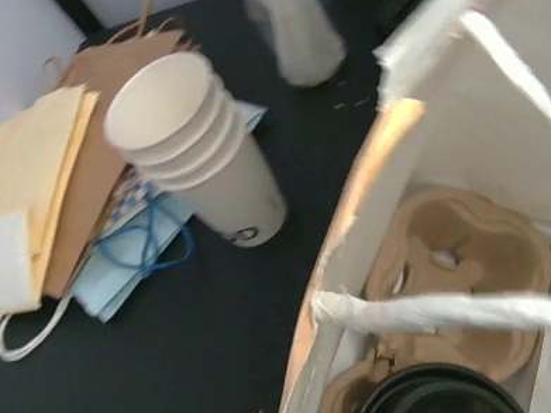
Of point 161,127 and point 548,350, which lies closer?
point 548,350

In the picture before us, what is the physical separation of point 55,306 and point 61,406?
0.12 metres

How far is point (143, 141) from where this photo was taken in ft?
1.26

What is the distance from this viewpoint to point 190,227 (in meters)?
0.55

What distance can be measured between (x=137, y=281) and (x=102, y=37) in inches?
20.79

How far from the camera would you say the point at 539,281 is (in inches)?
12.35

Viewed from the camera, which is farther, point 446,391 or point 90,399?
point 90,399

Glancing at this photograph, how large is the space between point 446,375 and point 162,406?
10.92 inches

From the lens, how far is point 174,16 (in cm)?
80.1

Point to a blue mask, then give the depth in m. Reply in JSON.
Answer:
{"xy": [138, 241], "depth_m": 0.545}

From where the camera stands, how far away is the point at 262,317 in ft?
1.48

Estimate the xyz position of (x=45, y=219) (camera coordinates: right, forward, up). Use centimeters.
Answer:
(-23.6, 56.6, -1.3)

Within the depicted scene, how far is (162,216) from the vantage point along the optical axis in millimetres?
553

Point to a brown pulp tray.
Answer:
(461, 244)

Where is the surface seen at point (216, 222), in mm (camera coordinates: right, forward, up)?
(-49, 462, -14)

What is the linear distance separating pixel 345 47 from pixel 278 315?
0.30m

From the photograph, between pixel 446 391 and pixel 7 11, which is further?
pixel 7 11

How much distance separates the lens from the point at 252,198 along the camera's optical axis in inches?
17.79

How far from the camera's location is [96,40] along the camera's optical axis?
0.91m
